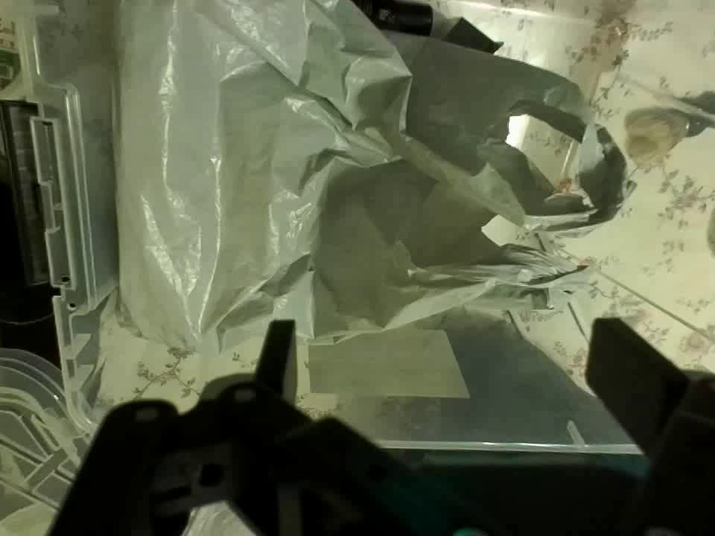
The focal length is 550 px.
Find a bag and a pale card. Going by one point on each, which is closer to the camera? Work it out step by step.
Bag: pixel (220, 187), depth ~ 40.1 cm
Pale card: pixel (388, 365), depth ~ 58.0 cm
Comparison: 40.1 < 58.0
Answer: bag
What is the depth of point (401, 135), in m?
0.361
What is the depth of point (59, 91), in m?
0.309
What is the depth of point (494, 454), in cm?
50.0
